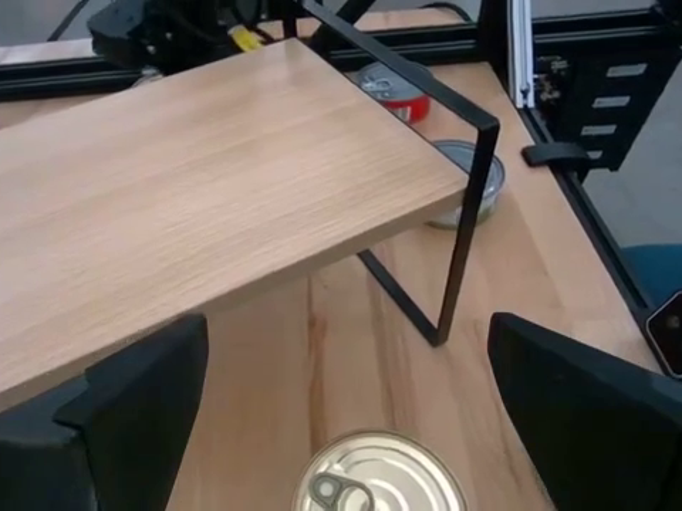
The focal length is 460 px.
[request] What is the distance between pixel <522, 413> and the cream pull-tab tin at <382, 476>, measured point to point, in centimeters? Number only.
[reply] 16.0
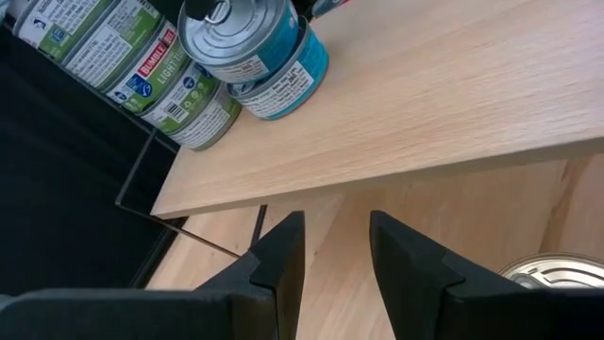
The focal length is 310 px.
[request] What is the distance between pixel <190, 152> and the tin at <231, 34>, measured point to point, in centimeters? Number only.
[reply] 16.3
